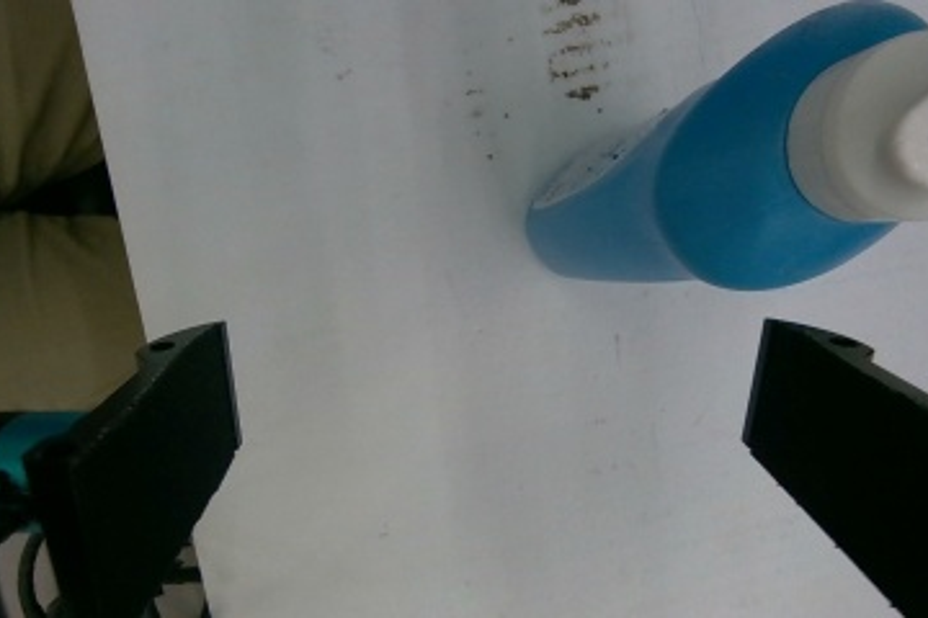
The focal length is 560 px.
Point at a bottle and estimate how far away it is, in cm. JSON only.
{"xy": [815, 150], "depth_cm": 10.1}
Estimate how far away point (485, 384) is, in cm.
29.2
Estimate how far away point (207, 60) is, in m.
0.272
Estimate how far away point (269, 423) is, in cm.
29.1
